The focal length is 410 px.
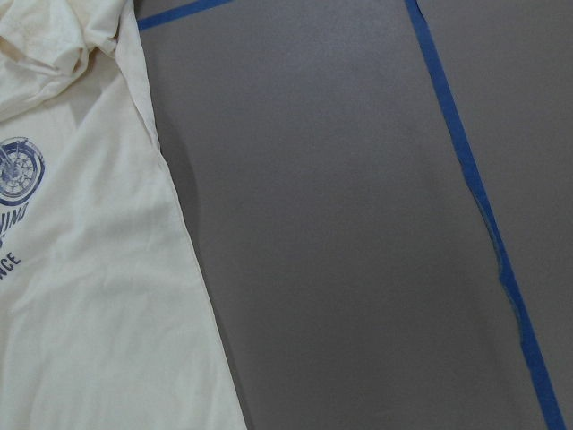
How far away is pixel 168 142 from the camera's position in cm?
31.0

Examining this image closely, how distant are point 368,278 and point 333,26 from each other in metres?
0.185

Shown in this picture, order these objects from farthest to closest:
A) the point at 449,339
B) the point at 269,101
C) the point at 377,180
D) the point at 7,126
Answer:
the point at 7,126, the point at 269,101, the point at 377,180, the point at 449,339

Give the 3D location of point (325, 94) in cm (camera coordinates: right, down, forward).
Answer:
(2.7, -8.6, 29.8)

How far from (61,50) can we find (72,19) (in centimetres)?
3.0

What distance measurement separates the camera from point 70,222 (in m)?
0.303

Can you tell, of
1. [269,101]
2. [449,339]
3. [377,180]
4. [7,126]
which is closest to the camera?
[449,339]

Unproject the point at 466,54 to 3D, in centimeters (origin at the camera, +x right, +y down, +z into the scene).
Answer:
(12.4, -11.1, 28.7)

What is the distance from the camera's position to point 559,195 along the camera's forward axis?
0.858ft

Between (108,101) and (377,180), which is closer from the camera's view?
(377,180)

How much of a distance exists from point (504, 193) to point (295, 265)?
0.469ft

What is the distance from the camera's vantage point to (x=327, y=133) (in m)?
0.292

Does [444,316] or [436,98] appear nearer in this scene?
[444,316]

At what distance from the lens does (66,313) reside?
0.959ft

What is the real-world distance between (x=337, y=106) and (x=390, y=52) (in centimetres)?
5.4

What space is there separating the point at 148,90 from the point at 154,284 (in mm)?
147

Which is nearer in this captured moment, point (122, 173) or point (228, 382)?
point (228, 382)

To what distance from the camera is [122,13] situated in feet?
1.066

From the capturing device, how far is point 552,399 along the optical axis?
0.241 m

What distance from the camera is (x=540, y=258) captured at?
0.842ft

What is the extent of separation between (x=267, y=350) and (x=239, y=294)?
0.135 feet

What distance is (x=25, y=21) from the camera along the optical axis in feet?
1.053

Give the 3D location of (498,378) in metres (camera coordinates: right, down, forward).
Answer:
(0.126, 0.099, 0.248)
